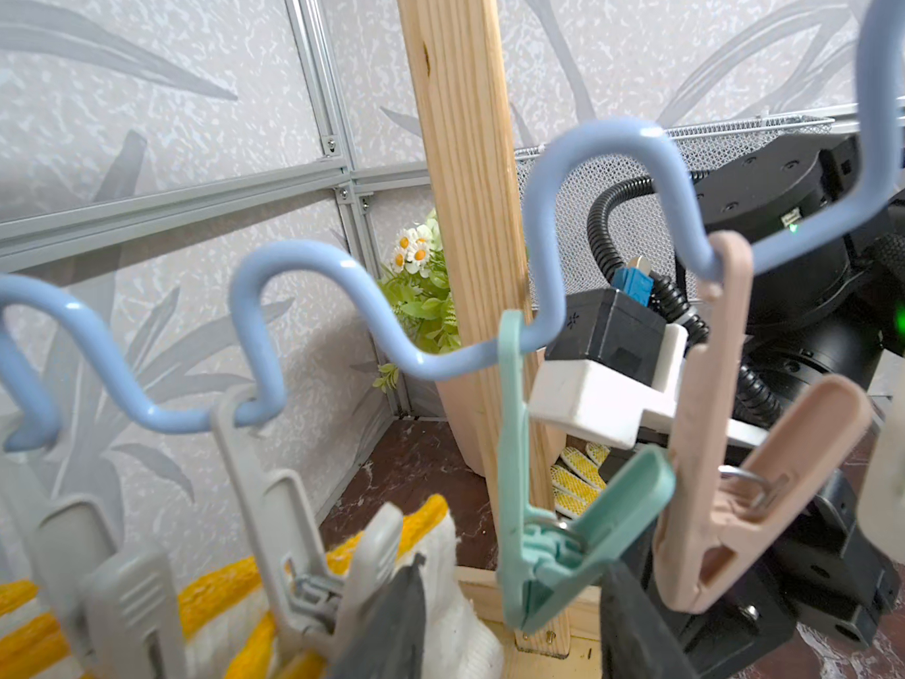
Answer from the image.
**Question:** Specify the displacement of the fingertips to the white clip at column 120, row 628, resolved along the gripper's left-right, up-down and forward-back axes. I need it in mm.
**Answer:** left 81 millimeters, then down 4 millimeters, then back 6 millimeters

